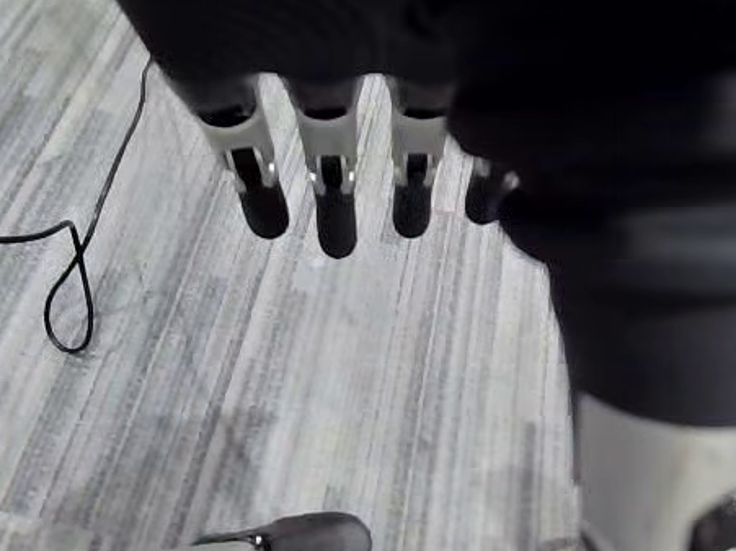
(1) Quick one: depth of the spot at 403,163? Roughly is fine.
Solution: 16 cm
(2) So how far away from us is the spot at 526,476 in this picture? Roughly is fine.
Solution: 56 cm
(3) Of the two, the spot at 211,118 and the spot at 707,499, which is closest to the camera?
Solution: the spot at 707,499
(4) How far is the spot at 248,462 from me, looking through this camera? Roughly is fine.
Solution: 53 cm
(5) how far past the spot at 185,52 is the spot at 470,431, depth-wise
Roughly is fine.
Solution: 49 cm
